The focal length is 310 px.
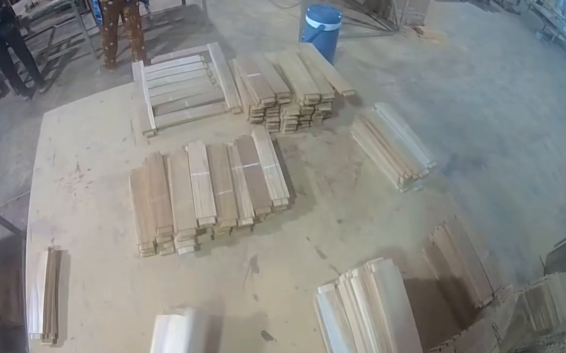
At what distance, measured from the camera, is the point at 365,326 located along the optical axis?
500 millimetres

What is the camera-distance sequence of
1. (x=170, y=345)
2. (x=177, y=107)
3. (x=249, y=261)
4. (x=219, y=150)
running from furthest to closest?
(x=177, y=107) → (x=219, y=150) → (x=249, y=261) → (x=170, y=345)

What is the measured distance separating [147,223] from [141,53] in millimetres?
2232

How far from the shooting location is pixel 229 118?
2.992 feet

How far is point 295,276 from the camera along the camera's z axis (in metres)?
0.681

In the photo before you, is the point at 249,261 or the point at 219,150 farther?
the point at 219,150

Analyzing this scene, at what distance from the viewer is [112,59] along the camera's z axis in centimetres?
227.5

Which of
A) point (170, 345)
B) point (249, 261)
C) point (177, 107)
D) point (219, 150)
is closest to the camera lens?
point (170, 345)

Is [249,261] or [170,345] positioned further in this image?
[249,261]

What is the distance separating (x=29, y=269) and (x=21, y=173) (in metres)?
1.888

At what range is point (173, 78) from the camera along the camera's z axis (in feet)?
3.302

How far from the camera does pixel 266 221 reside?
29.31 inches

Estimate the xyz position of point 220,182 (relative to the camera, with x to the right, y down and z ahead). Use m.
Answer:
(-0.145, 0.014, 0.720)

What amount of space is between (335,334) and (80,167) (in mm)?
817

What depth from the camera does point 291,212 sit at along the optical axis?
2.509ft

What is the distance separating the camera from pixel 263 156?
786 millimetres

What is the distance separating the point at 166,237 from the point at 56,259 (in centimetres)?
31.0

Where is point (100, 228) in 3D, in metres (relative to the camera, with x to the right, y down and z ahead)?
(-0.464, 0.124, 0.690)

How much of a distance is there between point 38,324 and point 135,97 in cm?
77.7

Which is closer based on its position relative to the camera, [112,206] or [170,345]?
[170,345]

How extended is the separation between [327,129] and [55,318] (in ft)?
2.974

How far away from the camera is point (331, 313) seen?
1.875 feet

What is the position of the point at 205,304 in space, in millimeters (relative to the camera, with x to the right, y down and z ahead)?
(-164, 276, 617)
